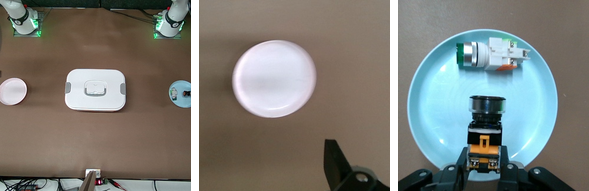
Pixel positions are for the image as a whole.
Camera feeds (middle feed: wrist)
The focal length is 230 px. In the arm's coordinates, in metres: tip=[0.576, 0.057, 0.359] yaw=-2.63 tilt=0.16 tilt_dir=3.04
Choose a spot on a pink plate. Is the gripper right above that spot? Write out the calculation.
Pink plate: at (274, 78)
Going straight down, the gripper lands at: (247, 56)
Gap right in the image ~ 0.059 m
Gap up in the image ~ -0.057 m
Image right, in the arm's axes = (cos(yaw), sin(yaw)) = (cos(-2.63), sin(-2.63)) = (-0.872, -0.490)
Image up, in the arm's axes = (-sin(yaw), cos(yaw)) = (0.490, -0.872)
Move = gap right * image right + gap up * image up = 0.059 * (-0.872, -0.490) + (-0.057) * (0.490, -0.872) = (-0.079, 0.021) m
New position = tip + move = (0.576, 0.057) + (-0.079, 0.021) = (0.497, 0.078) m
Distance to move = sqrt((-0.079)**2 + 0.021**2) = 0.082 m
Lined up (within 0.02 m)? 0.082 >= 0.02, so no
